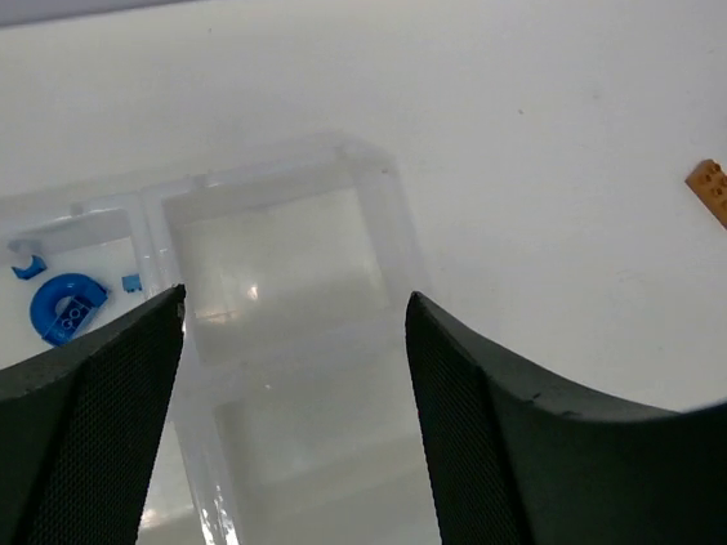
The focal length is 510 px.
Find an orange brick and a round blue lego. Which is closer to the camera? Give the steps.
Orange brick: pixel (709, 191), depth: about 45.7 cm
Round blue lego: pixel (67, 307), depth: about 33.0 cm
Compare the depths: 33.0 < 45.7
Answer: round blue lego
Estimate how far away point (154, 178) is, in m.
0.373
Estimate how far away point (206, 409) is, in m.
0.279
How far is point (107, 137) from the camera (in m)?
0.372
